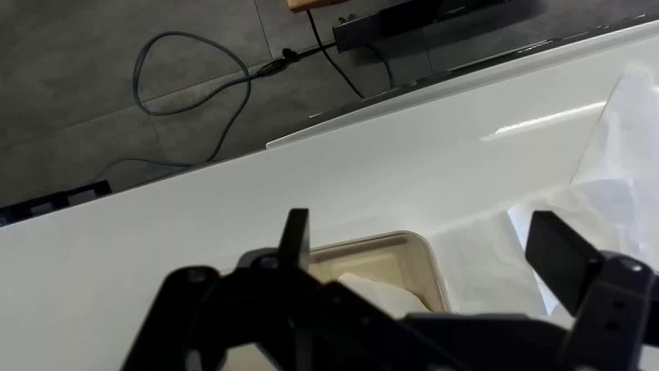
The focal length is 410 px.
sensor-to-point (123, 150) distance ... 139.2 centimetres
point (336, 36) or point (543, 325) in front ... point (543, 325)
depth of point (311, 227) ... 45.0 centimetres
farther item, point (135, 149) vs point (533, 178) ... point (135, 149)
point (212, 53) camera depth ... 128.5 centimetres
